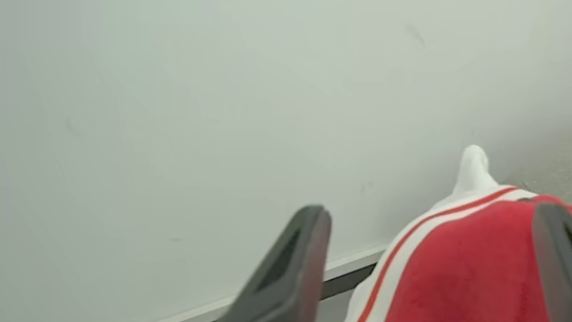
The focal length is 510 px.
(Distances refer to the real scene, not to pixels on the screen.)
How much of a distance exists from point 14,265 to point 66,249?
0.06m

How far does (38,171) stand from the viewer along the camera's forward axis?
0.63 metres

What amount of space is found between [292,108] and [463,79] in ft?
0.93

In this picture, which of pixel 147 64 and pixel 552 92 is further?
pixel 552 92

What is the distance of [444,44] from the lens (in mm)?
732

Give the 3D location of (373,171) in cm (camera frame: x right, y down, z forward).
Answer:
(13.6, 1.6, 79.5)

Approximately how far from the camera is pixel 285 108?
0.69 m

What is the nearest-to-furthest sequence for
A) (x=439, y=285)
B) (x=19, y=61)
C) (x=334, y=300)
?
(x=439, y=285)
(x=19, y=61)
(x=334, y=300)

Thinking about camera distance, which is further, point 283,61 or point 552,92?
point 552,92

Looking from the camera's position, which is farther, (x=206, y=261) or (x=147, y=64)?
(x=206, y=261)

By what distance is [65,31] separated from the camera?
0.57 meters

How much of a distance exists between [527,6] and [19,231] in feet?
2.46

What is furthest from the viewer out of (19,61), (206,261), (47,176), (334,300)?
(334,300)

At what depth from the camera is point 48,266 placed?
2.244 feet

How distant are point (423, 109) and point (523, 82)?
8.20 inches

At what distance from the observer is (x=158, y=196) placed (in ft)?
2.27

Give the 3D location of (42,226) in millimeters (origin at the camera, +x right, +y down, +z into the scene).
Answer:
(-268, 75, 658)

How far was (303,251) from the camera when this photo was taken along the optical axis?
0.305ft

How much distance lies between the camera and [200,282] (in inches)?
30.46

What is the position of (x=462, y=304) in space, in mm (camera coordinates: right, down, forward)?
(46, 39, 129)

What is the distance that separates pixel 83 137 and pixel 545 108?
735 mm

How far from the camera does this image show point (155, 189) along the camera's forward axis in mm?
685

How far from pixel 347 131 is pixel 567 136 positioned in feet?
1.60
